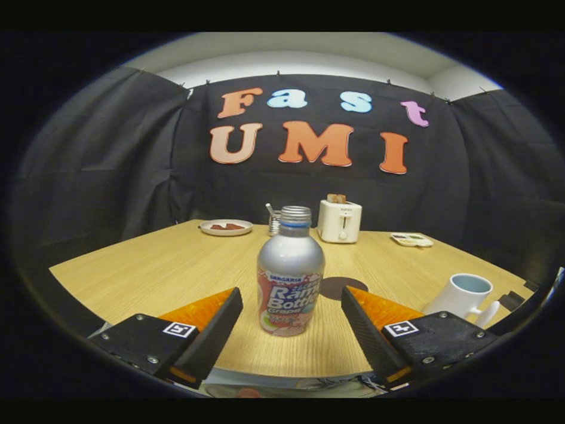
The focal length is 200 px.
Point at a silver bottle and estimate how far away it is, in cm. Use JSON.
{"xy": [290, 272], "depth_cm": 16.3}
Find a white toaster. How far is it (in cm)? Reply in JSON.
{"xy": [339, 220], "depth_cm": 59.1}
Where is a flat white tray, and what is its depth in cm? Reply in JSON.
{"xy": [411, 239], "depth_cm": 59.9}
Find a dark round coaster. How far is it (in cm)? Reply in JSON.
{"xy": [334, 286], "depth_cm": 31.4}
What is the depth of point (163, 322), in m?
0.07
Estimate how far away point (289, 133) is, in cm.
77.4
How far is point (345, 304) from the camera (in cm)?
13.6
